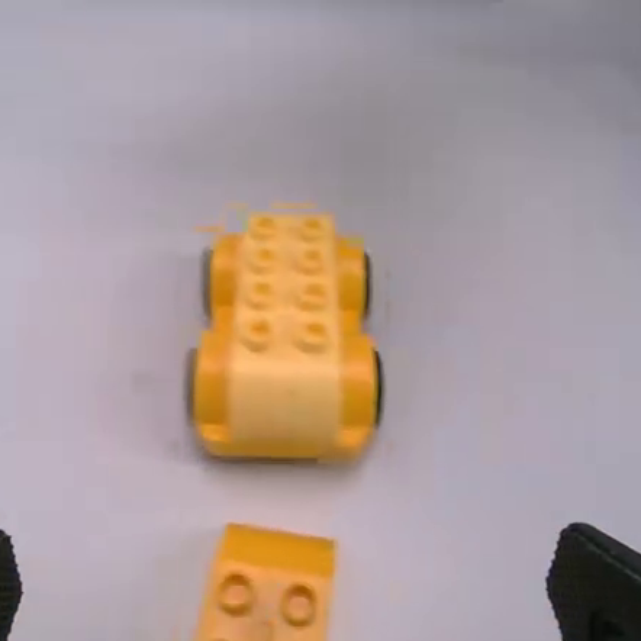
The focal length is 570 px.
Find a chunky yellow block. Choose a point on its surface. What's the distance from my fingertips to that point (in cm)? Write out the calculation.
Where the fingertips would meet: pixel (286, 559), depth ~ 9.5 cm
Chunky yellow block: pixel (269, 588), depth ~ 13.8 cm
Ahead = object depth - fingertip depth = 13.8 - 9.5 = 4.3 cm
Right of the fingertips ~ -0.4 cm
Down from the fingertips ~ 2.3 cm
Straight-line distance = sqrt(ahead**2 + right**2 + down**2) = sqrt(4.3**2 + (-0.4)**2 + 2.3**2) = 4.9 cm
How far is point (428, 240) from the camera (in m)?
0.26
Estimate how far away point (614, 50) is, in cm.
37.2
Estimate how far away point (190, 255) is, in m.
0.25
